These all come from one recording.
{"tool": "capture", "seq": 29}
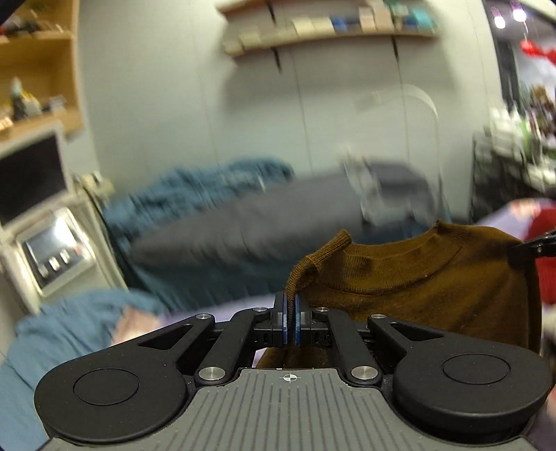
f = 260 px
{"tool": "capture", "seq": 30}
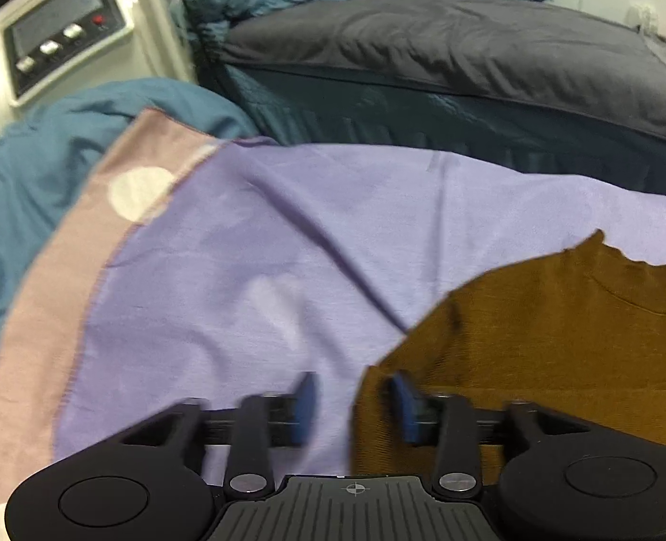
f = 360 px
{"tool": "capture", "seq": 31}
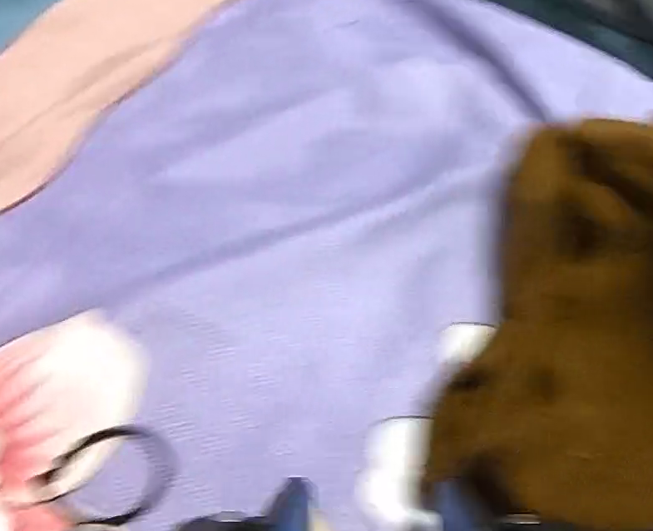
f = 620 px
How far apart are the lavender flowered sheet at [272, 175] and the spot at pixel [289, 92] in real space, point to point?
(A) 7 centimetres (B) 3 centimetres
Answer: (A)
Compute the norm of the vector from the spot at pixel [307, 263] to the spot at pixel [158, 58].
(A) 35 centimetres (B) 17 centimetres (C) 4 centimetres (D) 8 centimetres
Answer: (B)
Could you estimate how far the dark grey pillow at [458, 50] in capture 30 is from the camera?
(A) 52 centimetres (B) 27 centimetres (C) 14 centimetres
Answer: (A)
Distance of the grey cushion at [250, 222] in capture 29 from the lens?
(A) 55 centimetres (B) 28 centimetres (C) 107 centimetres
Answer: (C)
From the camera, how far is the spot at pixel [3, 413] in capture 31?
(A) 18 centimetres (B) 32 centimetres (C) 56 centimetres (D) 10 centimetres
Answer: (A)
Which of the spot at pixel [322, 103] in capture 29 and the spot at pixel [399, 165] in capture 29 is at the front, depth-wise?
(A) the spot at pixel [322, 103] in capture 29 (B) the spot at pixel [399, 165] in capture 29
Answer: (B)
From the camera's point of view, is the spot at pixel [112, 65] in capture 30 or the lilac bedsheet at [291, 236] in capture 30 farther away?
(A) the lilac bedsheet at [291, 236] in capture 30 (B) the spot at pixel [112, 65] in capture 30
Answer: (B)
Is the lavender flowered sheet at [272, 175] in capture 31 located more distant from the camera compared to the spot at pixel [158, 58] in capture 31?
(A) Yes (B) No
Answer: (B)
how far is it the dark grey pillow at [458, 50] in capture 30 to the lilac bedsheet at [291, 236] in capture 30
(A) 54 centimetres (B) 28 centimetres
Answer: (A)
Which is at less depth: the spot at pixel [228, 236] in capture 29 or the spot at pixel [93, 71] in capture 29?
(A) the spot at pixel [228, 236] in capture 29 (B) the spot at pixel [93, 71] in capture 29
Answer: (A)
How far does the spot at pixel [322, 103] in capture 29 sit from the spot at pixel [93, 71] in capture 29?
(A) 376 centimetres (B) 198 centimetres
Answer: (B)
